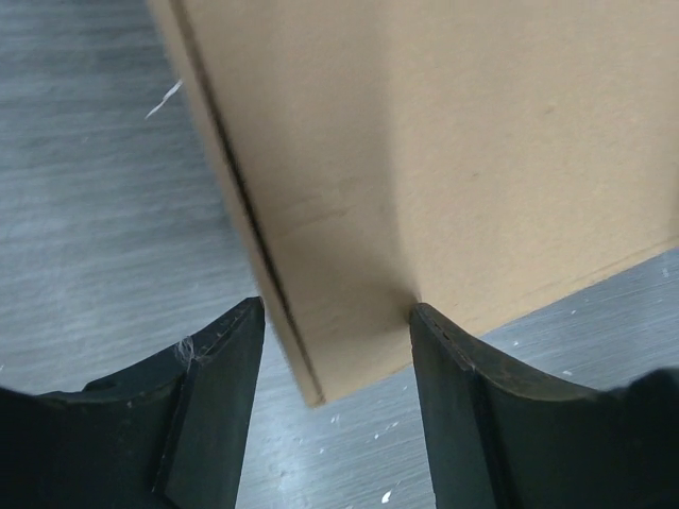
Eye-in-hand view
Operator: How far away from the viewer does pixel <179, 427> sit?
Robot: Approx. 7.3 centimeters.
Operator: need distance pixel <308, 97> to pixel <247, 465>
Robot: Approx. 19.9 centimeters.
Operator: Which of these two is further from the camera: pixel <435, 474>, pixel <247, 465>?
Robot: Pixel <247, 465>.
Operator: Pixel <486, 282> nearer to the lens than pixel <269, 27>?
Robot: No.
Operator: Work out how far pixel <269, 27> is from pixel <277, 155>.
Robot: Approx. 3.6 centimeters.
